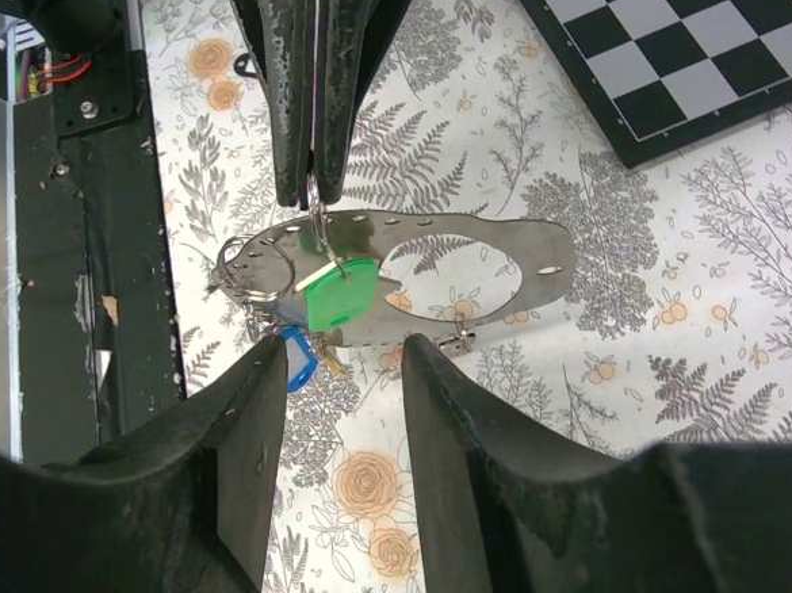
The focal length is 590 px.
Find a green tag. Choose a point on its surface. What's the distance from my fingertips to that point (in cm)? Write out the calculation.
Where the fingertips would meet: at (343, 346), depth: about 14.9 cm
Green tag: at (339, 295), depth: about 16.6 cm
Forward = object depth - fingertip depth = 16.6 - 14.9 = 1.7 cm
Right of the fingertips: about -0.1 cm
Down from the fingertips: about -1.2 cm
Distance = sqrt(forward^2 + right^2 + down^2) = sqrt(1.7^2 + (-0.1)^2 + (-1.2)^2) = 2.1 cm
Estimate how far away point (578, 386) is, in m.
0.36
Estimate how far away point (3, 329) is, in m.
0.44
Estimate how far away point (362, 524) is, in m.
0.36
